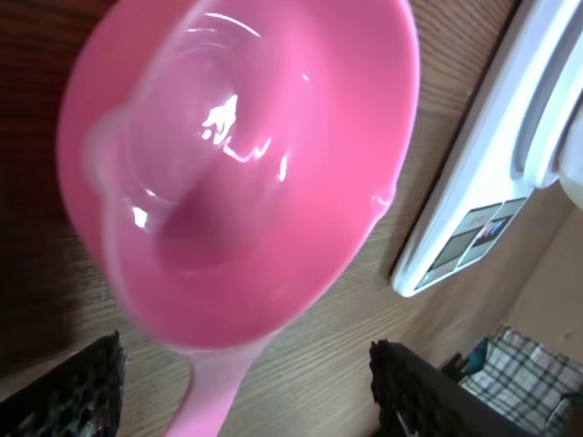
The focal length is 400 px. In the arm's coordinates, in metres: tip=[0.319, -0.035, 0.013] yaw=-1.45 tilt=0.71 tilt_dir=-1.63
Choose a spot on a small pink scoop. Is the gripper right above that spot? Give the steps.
Small pink scoop: at (238, 109)
Spot straight below the gripper: (184, 290)
Error right in the image ~ 0.015 m
Error up in the image ~ 0.052 m
Image right, in the arm's axes = (cos(yaw), sin(yaw)) = (cos(-1.45), sin(-1.45)) = (0.121, -0.993)
Image up, in the arm's axes = (-sin(yaw), cos(yaw)) = (0.993, 0.121)
Move = error right * image right + error up * image up = 0.015 * (0.121, -0.993) + 0.052 * (0.993, 0.121) = (0.053, -0.009) m
Goal = tip + move = (0.319, -0.035) + (0.053, -0.009) = (0.372, -0.044) m
Distance to move = sqrt(0.053**2 + (-0.009)**2) = 0.054 m
Lined up (within 0.02 m)? 0.054 >= 0.02, so no
